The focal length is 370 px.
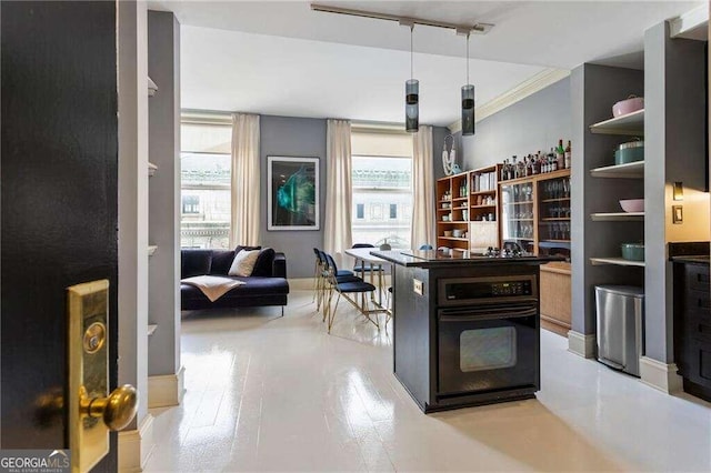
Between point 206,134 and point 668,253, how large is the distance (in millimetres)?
6135

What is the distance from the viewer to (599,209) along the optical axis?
129 inches

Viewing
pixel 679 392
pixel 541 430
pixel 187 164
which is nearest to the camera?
pixel 541 430

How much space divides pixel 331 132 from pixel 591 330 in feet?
15.8

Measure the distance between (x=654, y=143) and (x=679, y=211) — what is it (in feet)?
1.66

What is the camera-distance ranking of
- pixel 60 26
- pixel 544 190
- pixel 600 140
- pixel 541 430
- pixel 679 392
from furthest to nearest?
pixel 544 190, pixel 600 140, pixel 679 392, pixel 541 430, pixel 60 26

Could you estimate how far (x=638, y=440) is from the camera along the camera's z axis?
199cm

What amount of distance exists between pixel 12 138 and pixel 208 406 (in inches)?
94.3

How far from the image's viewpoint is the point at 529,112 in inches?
188

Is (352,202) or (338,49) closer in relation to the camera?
(338,49)

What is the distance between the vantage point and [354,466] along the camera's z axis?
1787mm

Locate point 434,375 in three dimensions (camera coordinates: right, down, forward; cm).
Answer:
(47, 83, 223)

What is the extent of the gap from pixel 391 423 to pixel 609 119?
122 inches

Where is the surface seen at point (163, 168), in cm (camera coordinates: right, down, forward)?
(-120, -43, 235)

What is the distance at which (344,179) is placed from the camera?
6.53m

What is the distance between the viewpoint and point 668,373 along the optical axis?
259 cm

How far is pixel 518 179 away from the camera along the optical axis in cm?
450

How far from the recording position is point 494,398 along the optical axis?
7.75 feet

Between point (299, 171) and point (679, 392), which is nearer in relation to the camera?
point (679, 392)

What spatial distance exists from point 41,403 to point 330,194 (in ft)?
20.2

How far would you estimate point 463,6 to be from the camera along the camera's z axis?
2.39 m

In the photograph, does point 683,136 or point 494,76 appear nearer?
point 683,136

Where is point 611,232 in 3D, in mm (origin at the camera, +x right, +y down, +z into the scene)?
(2274, -35, 3322)
